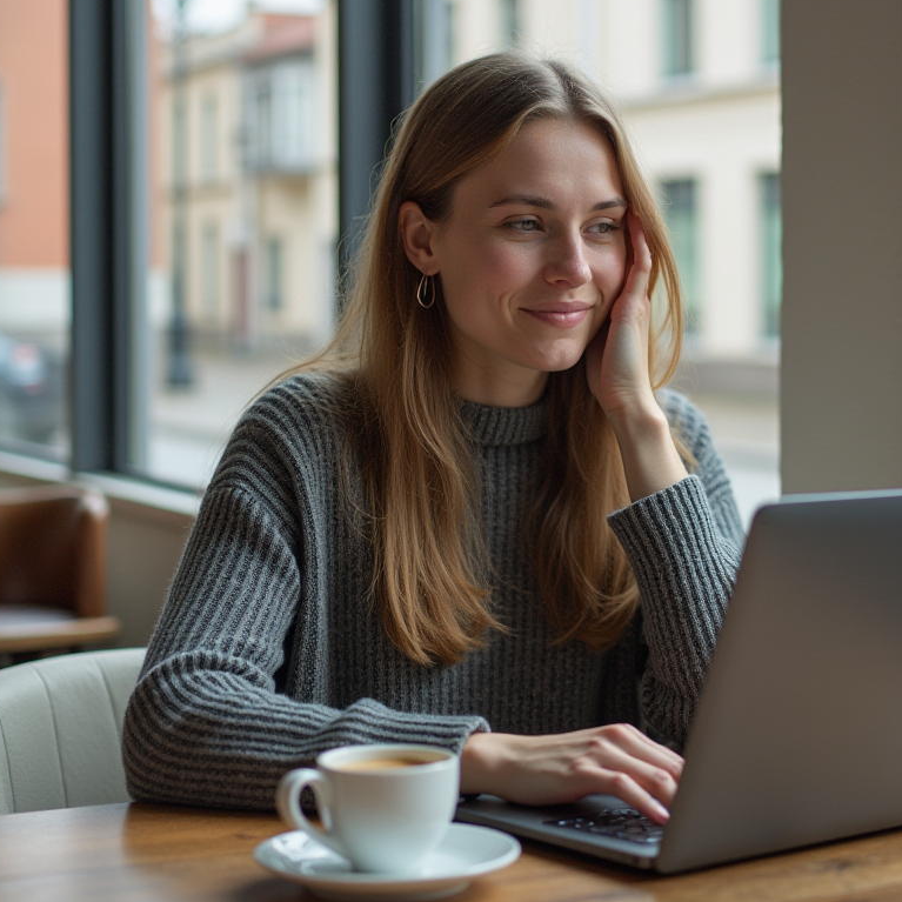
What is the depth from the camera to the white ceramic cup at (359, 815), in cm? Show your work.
Opposite edges: (276, 797), (458, 797)
Physical size across the line of sight ≈ 11.5 cm
Size in the image = 458 − 276 = 182 px
Focal length ≈ 1460 px
Depth = focal length × physical size / size in the image = 1460 × 11.5 / 182 = 92.3 cm
